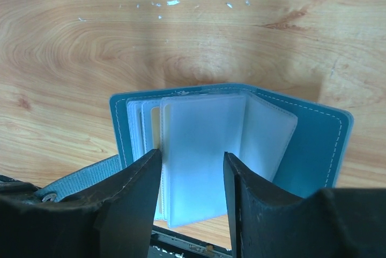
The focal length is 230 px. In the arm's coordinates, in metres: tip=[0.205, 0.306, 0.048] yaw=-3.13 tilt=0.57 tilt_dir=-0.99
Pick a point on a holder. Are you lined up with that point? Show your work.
Holder: pixel (313, 145)
Spot straight below the gripper: (191, 155)
Gap right in the image ~ 0.069 m
Gap up in the image ~ 0.021 m
Image right, in the arm's axes = (cos(yaw), sin(yaw)) = (cos(-3.13), sin(-3.13)) = (-1.000, -0.012)
Image up, in the arm's axes = (-sin(yaw), cos(yaw)) = (0.012, -1.000)
Move = gap right * image right + gap up * image up = 0.069 * (-1.000, -0.012) + 0.021 * (0.012, -1.000) = (-0.069, -0.022) m
Target = tip + move = (0.205, 0.306) + (-0.069, -0.022) = (0.136, 0.284) m
Distance to move = sqrt((-0.069)**2 + (-0.022)**2) = 0.072 m
Lined up (within 0.02 m)? 0.072 >= 0.02, so no
